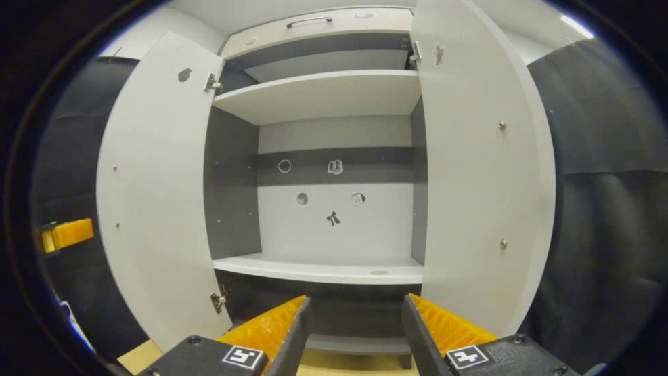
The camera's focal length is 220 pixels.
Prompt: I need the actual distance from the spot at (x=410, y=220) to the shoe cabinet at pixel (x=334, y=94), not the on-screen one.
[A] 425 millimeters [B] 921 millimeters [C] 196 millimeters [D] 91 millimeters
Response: A

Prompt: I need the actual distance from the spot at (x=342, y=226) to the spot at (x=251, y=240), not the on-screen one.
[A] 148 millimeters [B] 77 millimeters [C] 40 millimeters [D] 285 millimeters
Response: D

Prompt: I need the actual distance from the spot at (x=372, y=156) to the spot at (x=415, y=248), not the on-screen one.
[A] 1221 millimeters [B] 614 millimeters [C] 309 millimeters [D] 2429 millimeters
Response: C

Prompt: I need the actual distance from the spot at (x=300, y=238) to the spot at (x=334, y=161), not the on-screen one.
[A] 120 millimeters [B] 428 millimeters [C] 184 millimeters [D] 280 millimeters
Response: D

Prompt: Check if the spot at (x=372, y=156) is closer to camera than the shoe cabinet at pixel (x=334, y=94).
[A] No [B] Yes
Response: A

